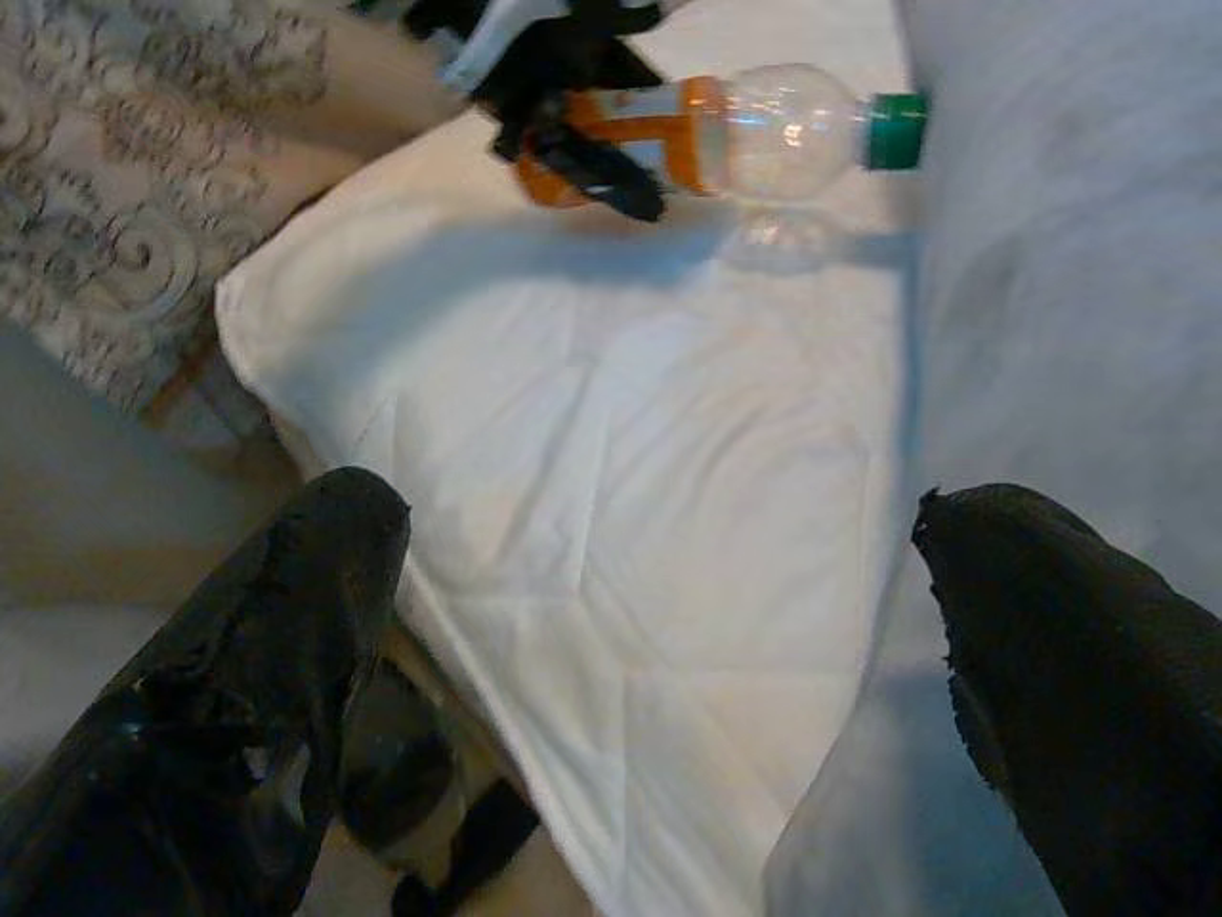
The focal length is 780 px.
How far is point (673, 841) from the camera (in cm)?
25.2
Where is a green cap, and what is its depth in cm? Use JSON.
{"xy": [892, 130], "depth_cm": 28.7}
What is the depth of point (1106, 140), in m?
0.170
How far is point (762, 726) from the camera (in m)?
0.246
